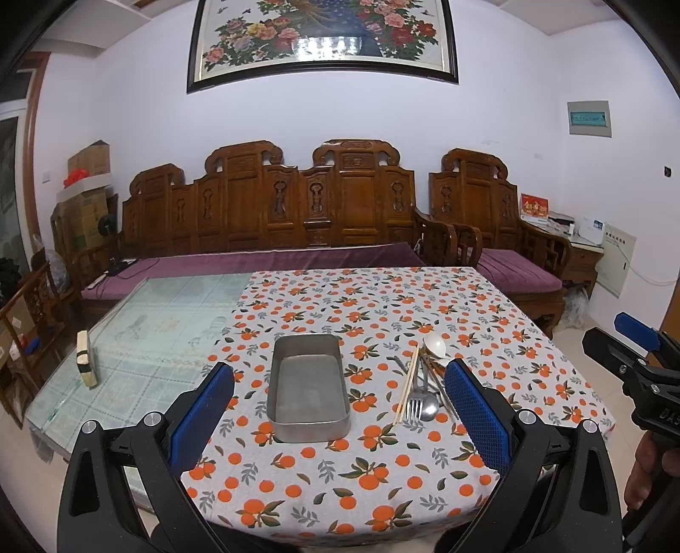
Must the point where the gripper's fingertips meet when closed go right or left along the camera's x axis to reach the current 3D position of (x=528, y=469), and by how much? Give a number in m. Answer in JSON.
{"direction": "right", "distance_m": 0.050}

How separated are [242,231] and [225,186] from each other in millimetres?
320

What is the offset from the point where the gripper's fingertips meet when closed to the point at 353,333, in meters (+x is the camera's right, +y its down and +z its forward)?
(0.032, 0.067, 0.470)

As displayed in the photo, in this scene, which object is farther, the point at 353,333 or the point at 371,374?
the point at 353,333

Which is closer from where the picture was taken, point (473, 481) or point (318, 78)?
point (473, 481)

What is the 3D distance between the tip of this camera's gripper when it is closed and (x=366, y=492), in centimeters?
27.6

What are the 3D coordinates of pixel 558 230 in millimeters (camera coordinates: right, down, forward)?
(1555, -416, 1334)

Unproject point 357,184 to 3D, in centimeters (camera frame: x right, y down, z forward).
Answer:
(10.9, -62.5, 147.5)

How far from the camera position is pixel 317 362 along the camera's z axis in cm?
50.8

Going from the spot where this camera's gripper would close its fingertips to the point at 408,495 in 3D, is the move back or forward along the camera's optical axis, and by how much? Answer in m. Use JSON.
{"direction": "forward", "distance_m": 0.129}

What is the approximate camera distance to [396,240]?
5.057 feet

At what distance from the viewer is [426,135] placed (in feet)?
4.57

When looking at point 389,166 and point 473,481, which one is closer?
point 473,481

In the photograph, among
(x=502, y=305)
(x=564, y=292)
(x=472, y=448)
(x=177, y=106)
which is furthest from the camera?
(x=177, y=106)

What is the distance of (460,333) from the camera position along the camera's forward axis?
0.58 m

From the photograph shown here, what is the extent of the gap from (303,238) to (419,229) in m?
0.68

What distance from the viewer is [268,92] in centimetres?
125.4

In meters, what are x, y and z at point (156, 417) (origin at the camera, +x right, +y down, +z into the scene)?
(-0.060, 0.042, 0.063)

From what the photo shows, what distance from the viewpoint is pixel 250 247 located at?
1.53 m

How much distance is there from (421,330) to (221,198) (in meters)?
1.45

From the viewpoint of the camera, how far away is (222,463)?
29.8 cm

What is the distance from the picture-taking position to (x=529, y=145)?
1348 millimetres

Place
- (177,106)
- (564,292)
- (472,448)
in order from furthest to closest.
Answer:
(177,106), (564,292), (472,448)

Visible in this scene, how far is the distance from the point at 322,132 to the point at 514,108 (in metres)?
1.45

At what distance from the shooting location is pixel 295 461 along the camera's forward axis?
1.035 feet

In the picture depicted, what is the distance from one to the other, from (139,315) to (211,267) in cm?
66.5

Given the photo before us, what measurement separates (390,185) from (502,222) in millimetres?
835
